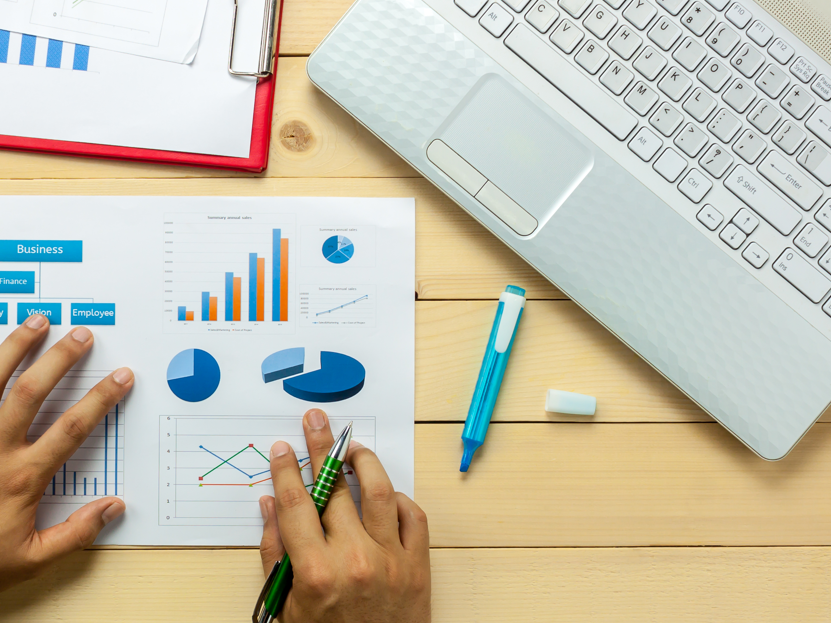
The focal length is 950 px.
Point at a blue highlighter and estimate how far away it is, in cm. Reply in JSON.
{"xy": [492, 371], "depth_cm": 56.6}
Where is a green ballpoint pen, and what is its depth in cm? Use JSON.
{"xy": [283, 567], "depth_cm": 55.0}
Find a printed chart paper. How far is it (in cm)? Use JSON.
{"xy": [191, 336], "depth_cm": 57.5}
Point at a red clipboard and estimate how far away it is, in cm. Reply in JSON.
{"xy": [7, 141], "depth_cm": 57.2}
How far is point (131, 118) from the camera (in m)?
0.572
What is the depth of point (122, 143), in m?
0.572
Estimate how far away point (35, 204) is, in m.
0.576
